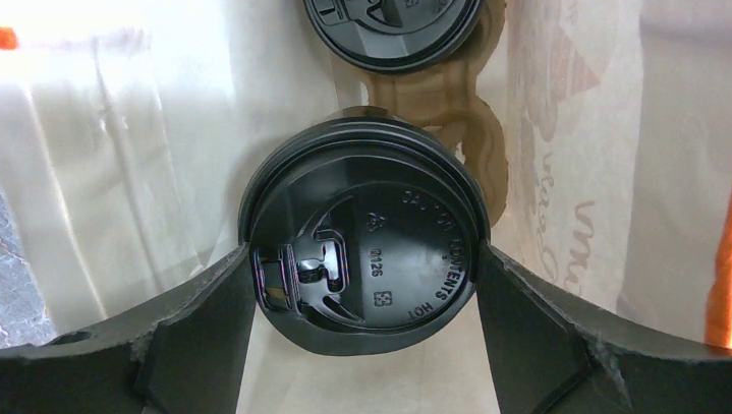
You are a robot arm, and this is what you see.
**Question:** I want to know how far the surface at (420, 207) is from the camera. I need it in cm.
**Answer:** 13.8

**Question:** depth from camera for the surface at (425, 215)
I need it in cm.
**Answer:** 13.9

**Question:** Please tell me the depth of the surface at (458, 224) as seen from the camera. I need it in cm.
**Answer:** 14.0

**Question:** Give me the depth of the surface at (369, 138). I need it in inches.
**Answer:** 5.4

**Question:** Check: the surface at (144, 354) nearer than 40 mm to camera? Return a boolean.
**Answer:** False

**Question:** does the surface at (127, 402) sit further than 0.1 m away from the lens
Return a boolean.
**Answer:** False

